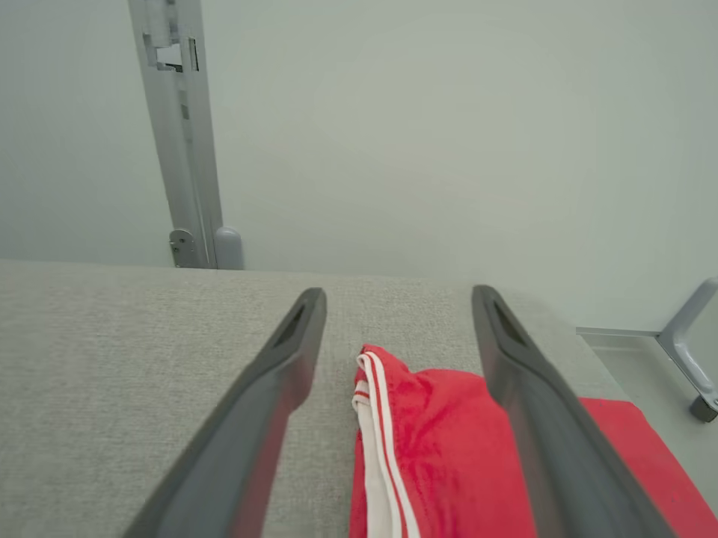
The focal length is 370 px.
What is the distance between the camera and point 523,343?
85mm

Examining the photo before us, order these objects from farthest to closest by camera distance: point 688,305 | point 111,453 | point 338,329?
point 688,305 → point 338,329 → point 111,453

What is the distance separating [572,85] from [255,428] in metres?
0.603

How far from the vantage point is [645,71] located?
48.2cm

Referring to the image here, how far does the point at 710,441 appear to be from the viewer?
0.652 meters

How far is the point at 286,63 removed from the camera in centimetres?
47.1

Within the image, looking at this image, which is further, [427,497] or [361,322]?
[361,322]

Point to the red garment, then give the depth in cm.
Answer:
[429,433], 19.4 cm

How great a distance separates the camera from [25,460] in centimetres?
18.2

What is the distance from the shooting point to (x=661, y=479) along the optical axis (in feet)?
0.647

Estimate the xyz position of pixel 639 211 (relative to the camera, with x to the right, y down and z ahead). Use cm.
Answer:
(49.5, -10.1, 61.3)

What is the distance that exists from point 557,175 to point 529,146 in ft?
0.251

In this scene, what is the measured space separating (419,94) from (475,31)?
0.330 ft

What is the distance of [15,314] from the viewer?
26.3 cm

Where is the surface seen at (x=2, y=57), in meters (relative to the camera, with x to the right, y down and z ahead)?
(-0.427, -0.254, 0.442)

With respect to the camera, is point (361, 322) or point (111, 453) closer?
point (111, 453)

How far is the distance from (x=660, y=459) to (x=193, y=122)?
0.595 metres

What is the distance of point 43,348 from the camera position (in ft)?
0.785
